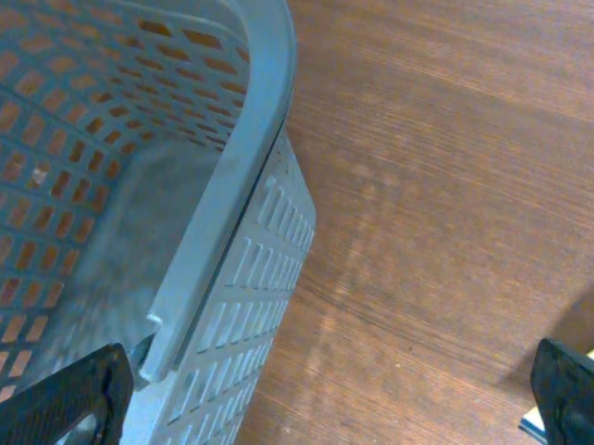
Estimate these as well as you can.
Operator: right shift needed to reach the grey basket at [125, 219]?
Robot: no
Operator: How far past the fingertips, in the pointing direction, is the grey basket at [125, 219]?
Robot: Close to 0.324 m.
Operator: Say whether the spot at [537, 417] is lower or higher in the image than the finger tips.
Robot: The spot at [537, 417] is lower in the image.
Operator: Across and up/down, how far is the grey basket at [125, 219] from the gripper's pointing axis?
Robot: Go 0.227 m left and 0.121 m down.
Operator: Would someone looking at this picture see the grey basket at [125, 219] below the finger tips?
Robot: No.
